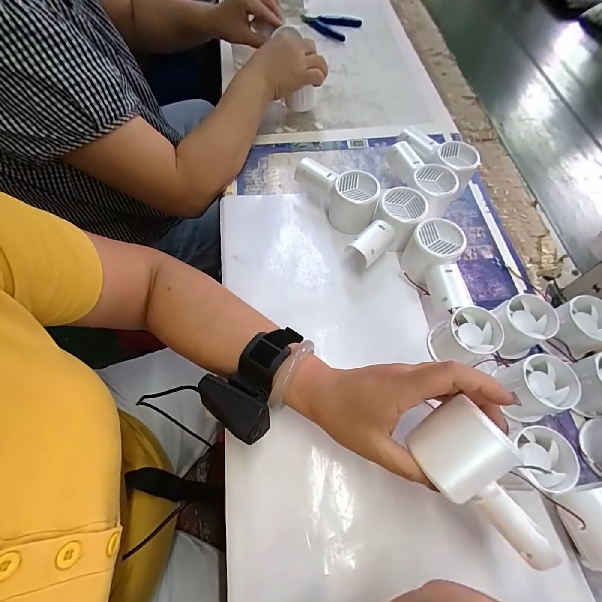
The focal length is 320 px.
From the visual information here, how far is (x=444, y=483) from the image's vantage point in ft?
0.718

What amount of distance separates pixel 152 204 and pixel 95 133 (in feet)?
0.313

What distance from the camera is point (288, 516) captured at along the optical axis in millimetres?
275

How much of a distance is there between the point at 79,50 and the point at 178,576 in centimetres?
60.0

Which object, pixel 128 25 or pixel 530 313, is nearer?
pixel 530 313

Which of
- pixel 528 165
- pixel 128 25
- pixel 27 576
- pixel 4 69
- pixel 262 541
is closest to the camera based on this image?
pixel 27 576

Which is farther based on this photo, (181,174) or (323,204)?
(323,204)

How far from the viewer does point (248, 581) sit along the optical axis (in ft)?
0.833

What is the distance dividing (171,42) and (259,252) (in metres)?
0.487

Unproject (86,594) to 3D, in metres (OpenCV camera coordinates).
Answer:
(-0.128, 0.175, 0.184)

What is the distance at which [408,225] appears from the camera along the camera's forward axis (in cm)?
37.8

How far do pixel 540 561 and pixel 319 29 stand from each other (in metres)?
0.875

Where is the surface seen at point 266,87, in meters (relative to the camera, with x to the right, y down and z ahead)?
(-0.048, -0.292, 0.457)

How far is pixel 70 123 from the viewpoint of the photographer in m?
0.338

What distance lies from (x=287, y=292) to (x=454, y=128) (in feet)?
1.313

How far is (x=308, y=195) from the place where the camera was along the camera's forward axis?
1.519 ft

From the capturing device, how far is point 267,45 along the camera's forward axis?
451 millimetres

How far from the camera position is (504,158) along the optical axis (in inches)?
20.30

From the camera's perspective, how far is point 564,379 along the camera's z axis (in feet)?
0.984

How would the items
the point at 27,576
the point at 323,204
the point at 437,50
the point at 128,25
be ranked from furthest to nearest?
the point at 437,50, the point at 128,25, the point at 323,204, the point at 27,576

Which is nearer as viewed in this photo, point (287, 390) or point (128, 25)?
point (287, 390)

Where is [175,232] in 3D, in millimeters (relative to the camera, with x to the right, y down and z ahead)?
(-252, -136, 652)

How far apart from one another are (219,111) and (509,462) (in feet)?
1.577
